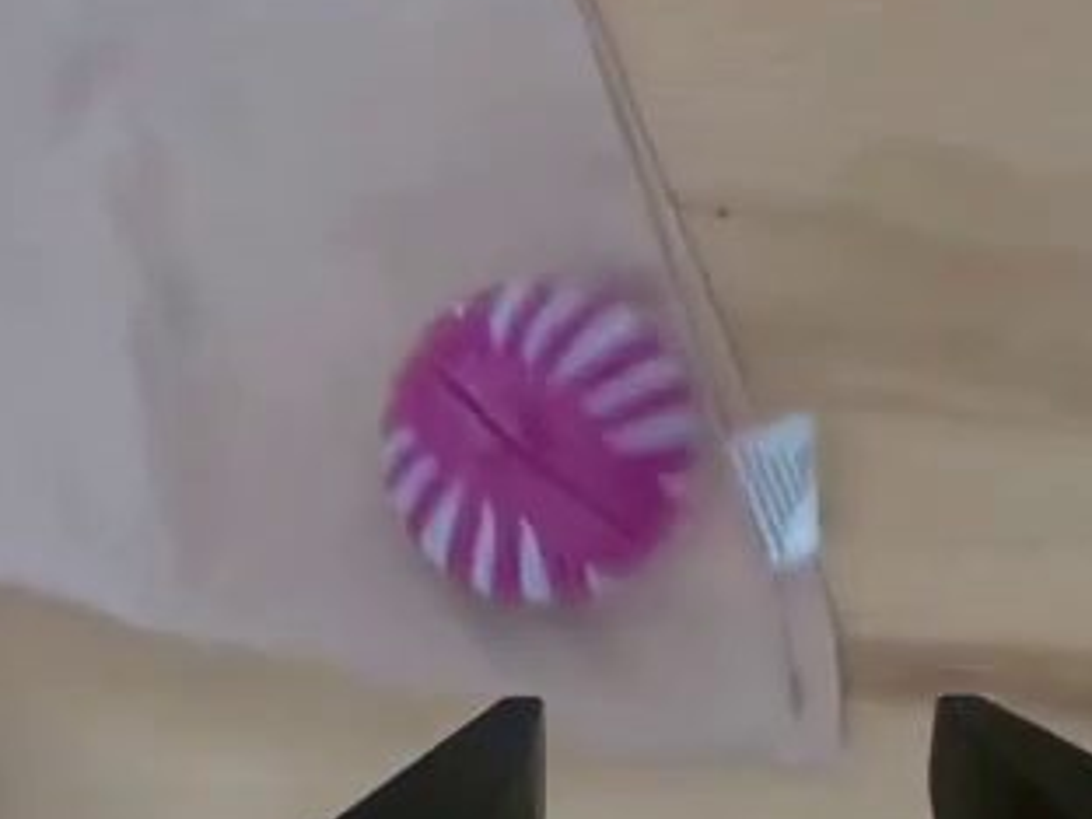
Measure the width of the magenta striped fruit seen at (544, 439) from the image. Use metres. Just the number.
0.054
How far is the magenta striped fruit seen at (544, 439) from where the picture was taken in metres? Just the number.
0.189
